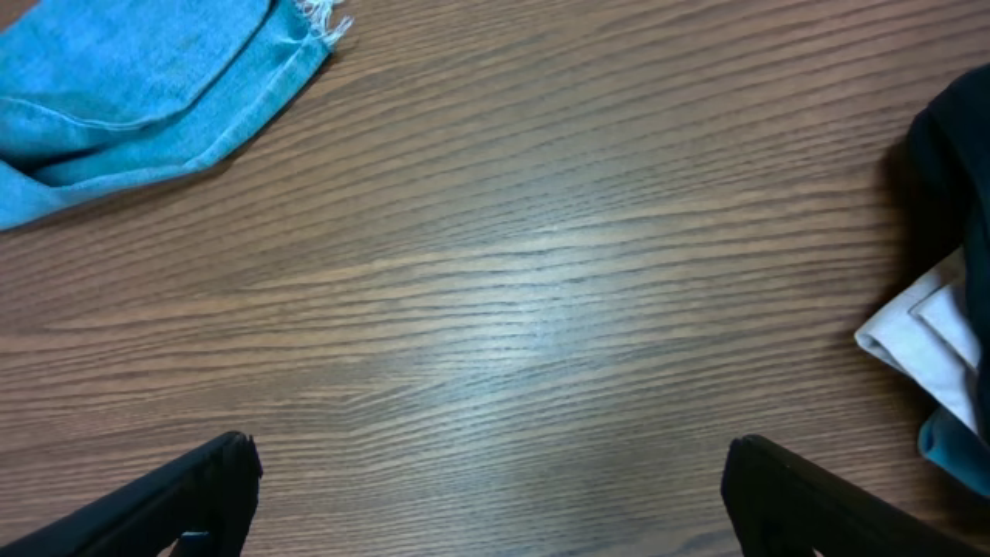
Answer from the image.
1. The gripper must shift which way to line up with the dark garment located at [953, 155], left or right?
right
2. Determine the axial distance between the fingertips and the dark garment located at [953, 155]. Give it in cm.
12.8
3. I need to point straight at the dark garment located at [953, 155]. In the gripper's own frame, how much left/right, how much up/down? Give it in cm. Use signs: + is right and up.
(18.2, 3.3)
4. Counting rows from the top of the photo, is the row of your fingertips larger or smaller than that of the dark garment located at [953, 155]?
larger
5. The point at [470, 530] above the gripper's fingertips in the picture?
no
